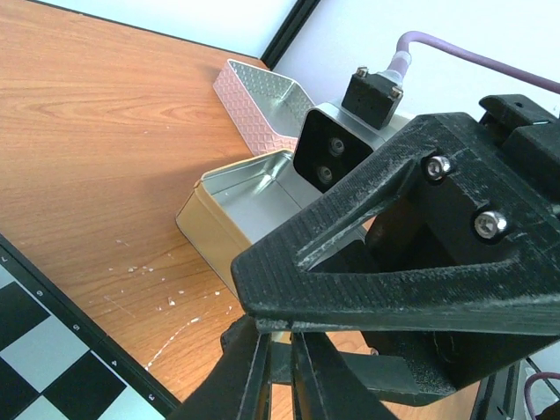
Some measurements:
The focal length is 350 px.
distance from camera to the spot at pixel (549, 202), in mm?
It's roughly 85 mm from the lens.

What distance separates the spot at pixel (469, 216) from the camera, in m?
It's about 0.087 m away.

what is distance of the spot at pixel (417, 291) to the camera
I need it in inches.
Maybe 2.9 in.

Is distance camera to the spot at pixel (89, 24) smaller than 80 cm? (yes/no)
Yes

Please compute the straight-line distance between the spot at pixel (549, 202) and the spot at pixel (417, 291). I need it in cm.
Somewhere around 4.3 cm.

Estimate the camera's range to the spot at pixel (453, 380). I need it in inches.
Roughly 4.7 in from the viewpoint.

